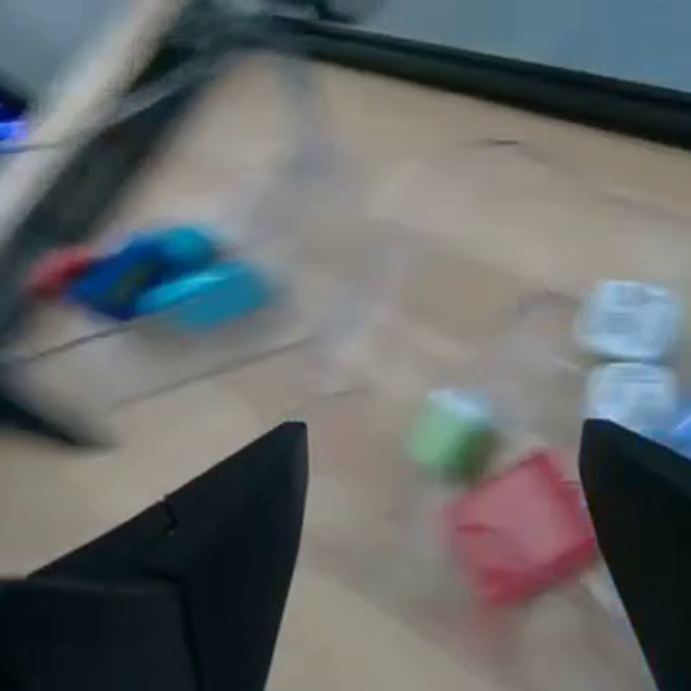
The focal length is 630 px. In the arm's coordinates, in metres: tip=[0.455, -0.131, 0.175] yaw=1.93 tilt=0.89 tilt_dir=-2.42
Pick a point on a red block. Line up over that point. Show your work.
Red block: at (517, 521)
Spot straight below the gripper: (595, 562)
Error right in the picture ≈ -0.025 m
Error up in the picture ≈ 0.015 m
Picture right, in the arm's axes = (cos(yaw), sin(yaw)) = (cos(1.93), sin(1.93)) = (-0.352, 0.936)
Picture up, in the arm's axes = (-sin(yaw), cos(yaw)) = (-0.936, -0.352)
Move = error right × picture right + error up × picture up = -0.025 × (-0.352, 0.936) + 0.015 × (-0.936, -0.352) = (-0.005, -0.029) m
New position = tip + move = (0.455, -0.131) + (-0.005, -0.029) = (0.450, -0.160) m
Length of the move = √((-0.005)² + (-0.029)²) = 0.029 m
Lined up to begin with (within 0.02 m)? 0.029 ≥ 0.02, so no
